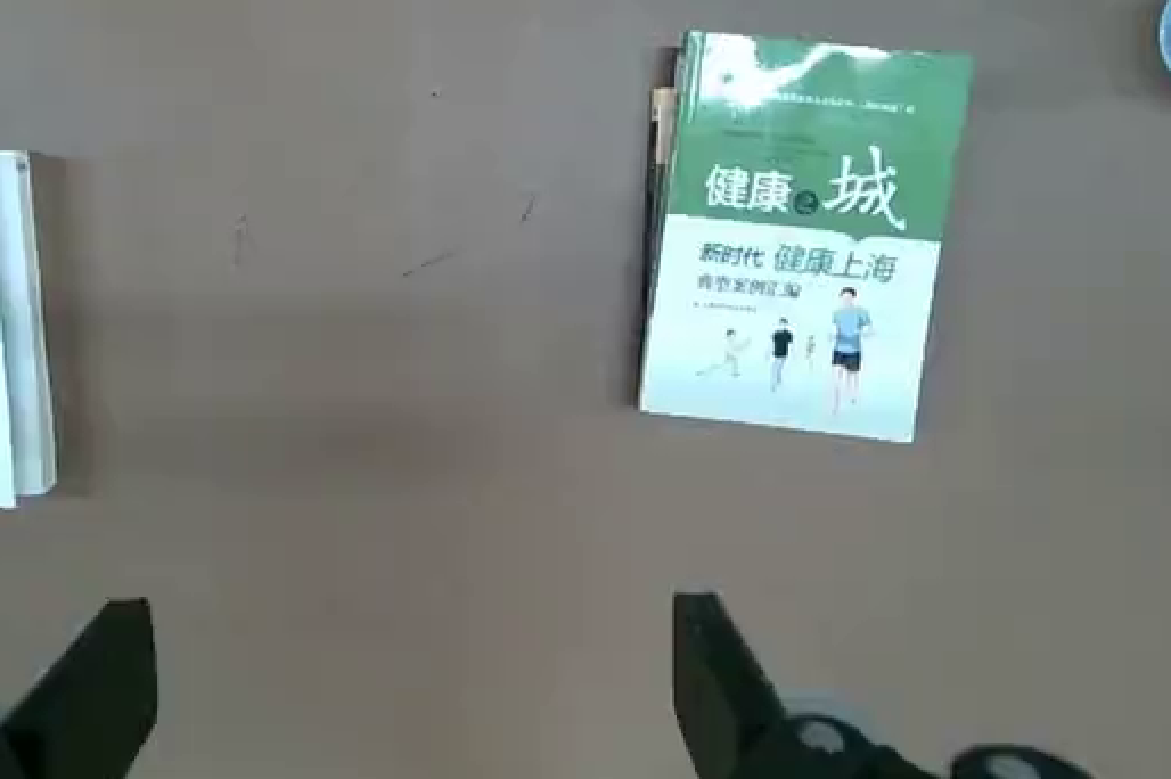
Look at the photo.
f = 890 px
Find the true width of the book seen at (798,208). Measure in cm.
Maybe 17.3 cm.
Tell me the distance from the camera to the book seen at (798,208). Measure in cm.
54.4 cm or so.
